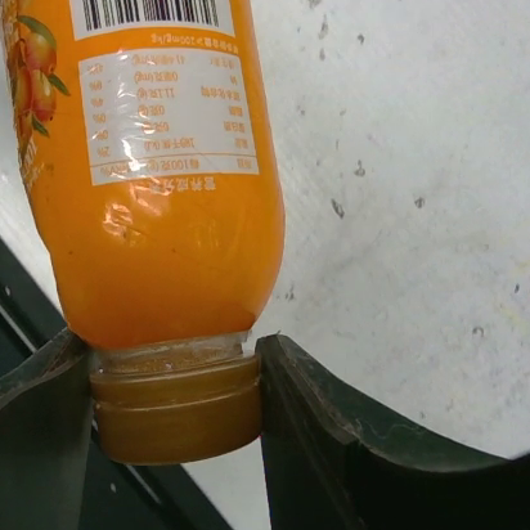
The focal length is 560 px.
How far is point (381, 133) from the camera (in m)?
0.302
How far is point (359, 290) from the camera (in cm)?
30.7
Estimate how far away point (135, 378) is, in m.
0.118
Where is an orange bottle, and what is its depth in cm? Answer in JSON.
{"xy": [127, 35], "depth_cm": 11.0}
